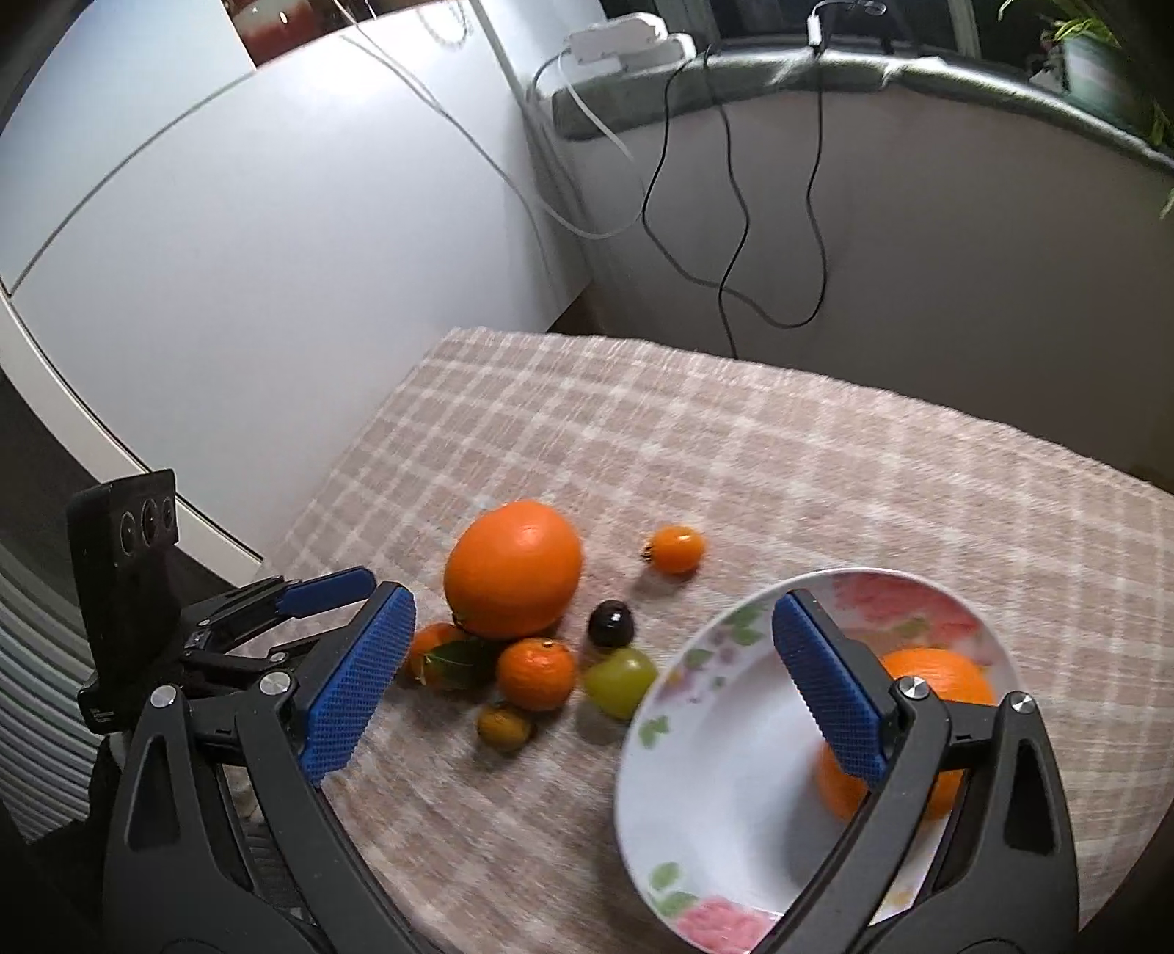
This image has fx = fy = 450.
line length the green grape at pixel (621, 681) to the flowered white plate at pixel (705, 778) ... 6.1 cm
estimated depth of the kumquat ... 22.5 cm
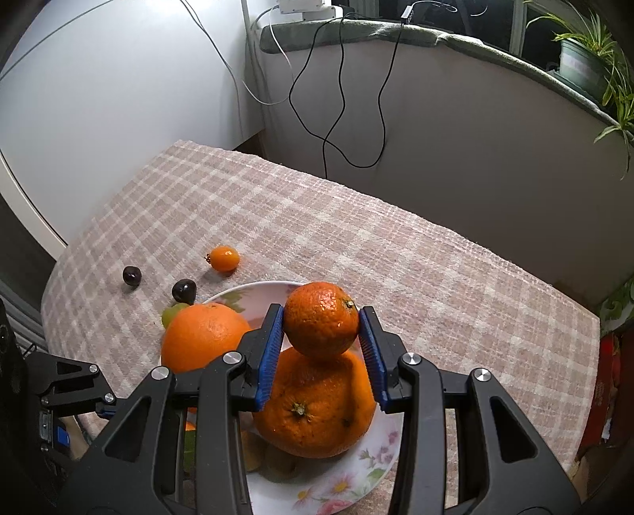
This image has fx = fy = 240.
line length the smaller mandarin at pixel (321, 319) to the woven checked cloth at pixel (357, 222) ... 16.9 cm
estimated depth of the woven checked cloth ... 25.7 cm
